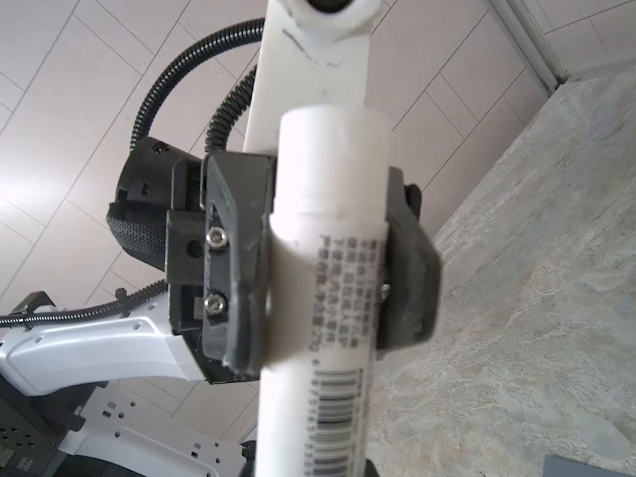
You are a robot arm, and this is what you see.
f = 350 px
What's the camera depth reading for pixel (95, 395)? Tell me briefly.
13.2 inches, roughly.

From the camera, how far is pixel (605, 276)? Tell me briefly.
Looks like 15.3 inches.

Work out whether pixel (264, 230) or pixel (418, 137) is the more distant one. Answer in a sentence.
My answer is pixel (418, 137).

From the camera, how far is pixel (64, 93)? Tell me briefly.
Depth: 22.7 inches.

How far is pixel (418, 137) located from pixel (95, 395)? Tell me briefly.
Around 25.5 inches.

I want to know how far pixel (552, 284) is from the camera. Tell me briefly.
16.9 inches, roughly.

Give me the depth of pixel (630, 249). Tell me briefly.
About 15.3 inches from the camera.

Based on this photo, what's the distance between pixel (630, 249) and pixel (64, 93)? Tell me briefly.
~31.4 inches

